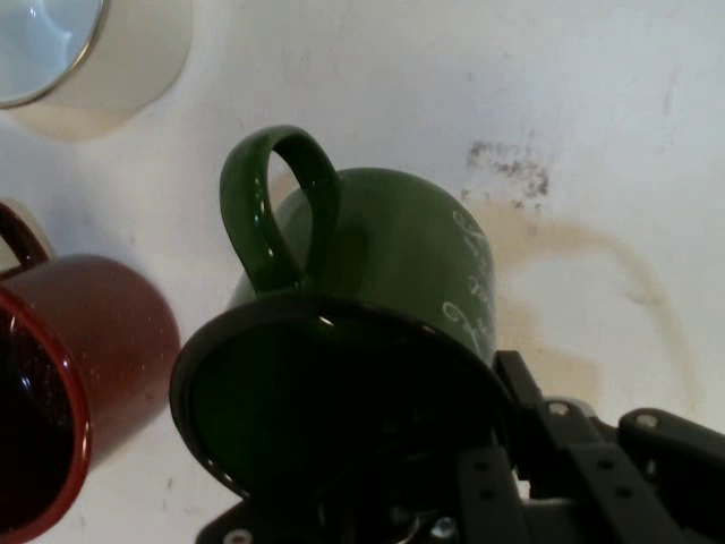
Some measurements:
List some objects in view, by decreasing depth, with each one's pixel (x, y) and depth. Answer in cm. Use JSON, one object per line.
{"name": "dark red mug", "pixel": [90, 349], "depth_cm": 24.2}
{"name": "white mug", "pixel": [96, 54], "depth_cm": 23.0}

